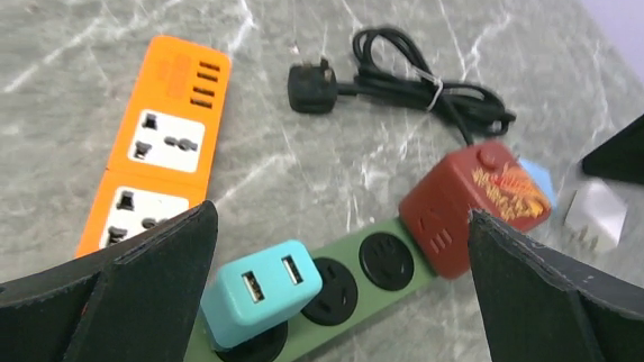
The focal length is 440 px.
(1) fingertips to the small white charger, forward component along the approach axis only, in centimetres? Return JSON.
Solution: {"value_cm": 14}
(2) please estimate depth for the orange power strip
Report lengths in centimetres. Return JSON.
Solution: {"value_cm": 22}
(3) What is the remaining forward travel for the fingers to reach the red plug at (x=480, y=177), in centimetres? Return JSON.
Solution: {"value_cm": 7}
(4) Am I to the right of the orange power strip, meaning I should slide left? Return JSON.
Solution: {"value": true}
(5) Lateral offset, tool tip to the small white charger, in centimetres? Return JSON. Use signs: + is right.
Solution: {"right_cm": 22}
